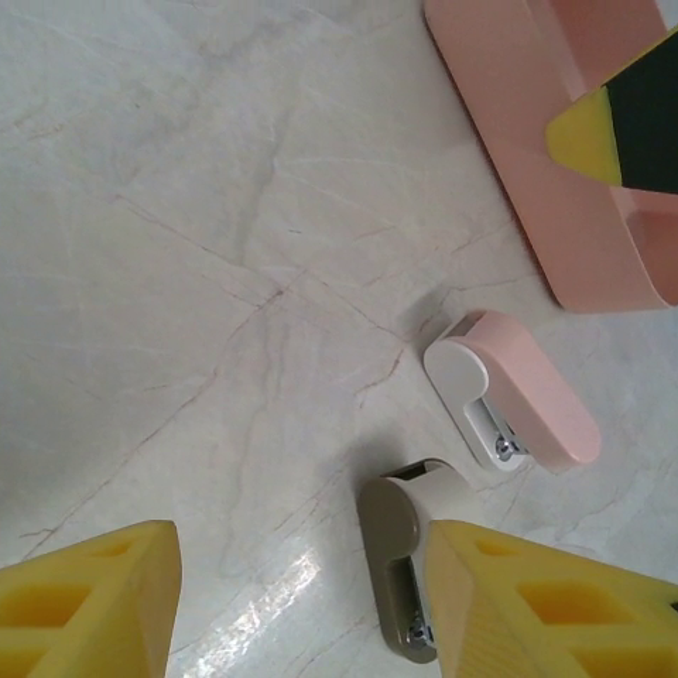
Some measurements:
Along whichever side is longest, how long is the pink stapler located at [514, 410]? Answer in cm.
6.4 cm
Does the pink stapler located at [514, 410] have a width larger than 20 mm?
yep
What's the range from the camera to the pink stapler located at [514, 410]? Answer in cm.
19.6 cm
